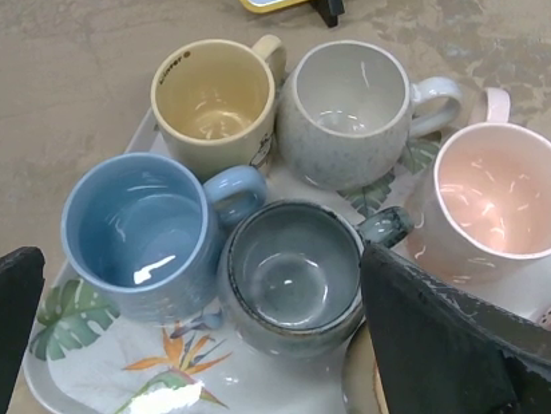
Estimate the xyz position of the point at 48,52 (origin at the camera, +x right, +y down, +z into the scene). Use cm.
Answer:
(-20.9, -14.1, 45.3)

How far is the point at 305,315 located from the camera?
1.207 ft

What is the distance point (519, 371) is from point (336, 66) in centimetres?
31.5

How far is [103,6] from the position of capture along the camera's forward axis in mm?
472

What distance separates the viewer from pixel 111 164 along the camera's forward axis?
321mm

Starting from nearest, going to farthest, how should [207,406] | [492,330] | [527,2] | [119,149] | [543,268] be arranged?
[492,330] → [207,406] → [543,268] → [119,149] → [527,2]

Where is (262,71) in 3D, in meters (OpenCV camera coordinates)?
(-0.009, -0.089, 0.339)

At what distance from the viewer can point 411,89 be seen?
34.7 cm

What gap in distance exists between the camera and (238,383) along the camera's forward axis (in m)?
0.362

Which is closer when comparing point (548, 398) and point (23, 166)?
point (548, 398)

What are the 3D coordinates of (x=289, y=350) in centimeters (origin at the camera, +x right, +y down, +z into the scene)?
(0.7, 8.1, 30.2)

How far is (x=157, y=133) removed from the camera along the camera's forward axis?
425mm

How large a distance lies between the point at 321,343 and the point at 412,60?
0.912 feet

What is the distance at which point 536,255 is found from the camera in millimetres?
304

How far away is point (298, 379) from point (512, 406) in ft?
0.991

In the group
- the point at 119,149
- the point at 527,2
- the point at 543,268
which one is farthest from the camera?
the point at 527,2

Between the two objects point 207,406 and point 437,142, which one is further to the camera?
point 437,142

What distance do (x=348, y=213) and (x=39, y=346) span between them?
0.807ft

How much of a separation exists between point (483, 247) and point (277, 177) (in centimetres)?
16.3

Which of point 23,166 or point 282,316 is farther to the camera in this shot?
point 23,166

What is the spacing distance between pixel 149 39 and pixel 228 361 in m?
0.289

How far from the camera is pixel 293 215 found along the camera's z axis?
32.5 cm

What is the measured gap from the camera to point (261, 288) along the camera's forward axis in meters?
0.369
